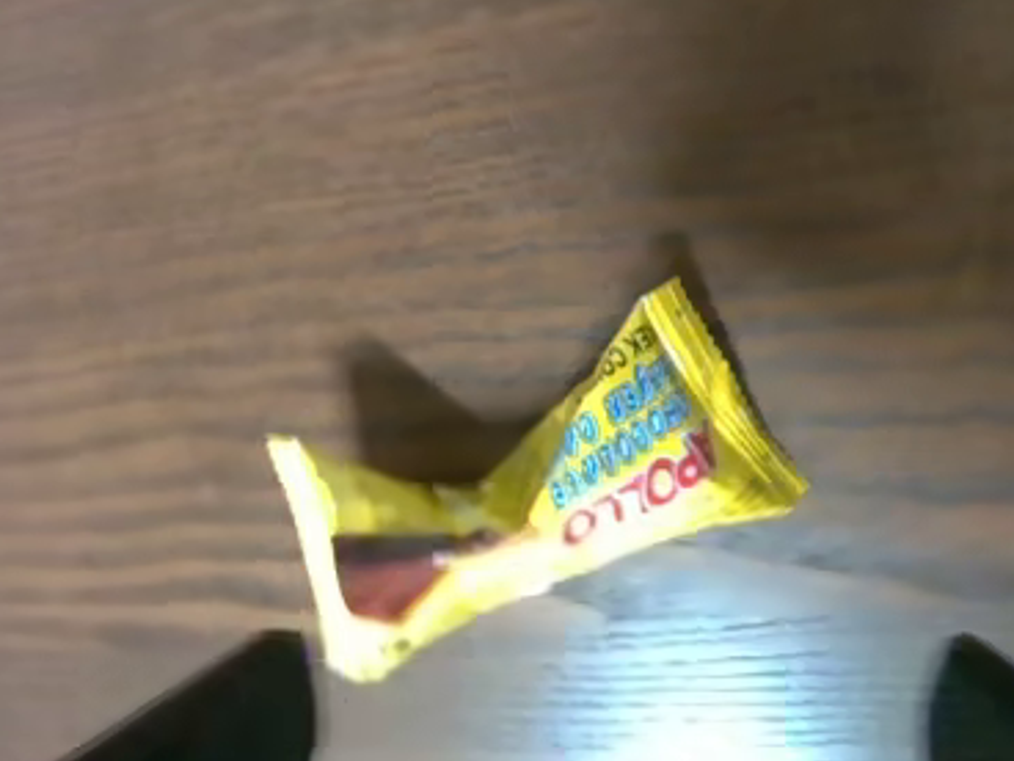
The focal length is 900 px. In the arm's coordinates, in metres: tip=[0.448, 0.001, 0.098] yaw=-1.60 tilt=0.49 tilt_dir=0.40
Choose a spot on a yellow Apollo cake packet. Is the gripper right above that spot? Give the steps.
Yellow Apollo cake packet: at (648, 461)
Where the gripper would land: (701, 528)
Error right in the picture ~ -0.009 m
Error up in the picture ~ 0.014 m
Picture right, in the arm's axes = (cos(yaw), sin(yaw)) = (cos(-1.60), sin(-1.60)) = (-0.029, -1.000)
Picture up, in the arm's axes = (-sin(yaw), cos(yaw)) = (1.000, -0.029)
Move = error right * picture right + error up * picture up = -0.009 * (-0.029, -1.000) + 0.014 * (1.000, -0.029) = (0.014, 0.009) m
Goal = tip + move = (0.448, 0.001) + (0.014, 0.009) = (0.462, 0.010) m
Distance to move = sqrt(0.014**2 + 0.009**2) = 0.017 m
Lined up (within 0.02 m)? 0.017 < 0.02, so yes
